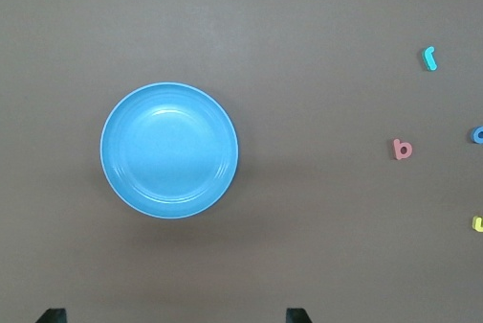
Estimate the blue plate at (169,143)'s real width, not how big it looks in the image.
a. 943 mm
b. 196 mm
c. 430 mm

b. 196 mm

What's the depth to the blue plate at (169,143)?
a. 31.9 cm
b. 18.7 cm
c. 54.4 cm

c. 54.4 cm

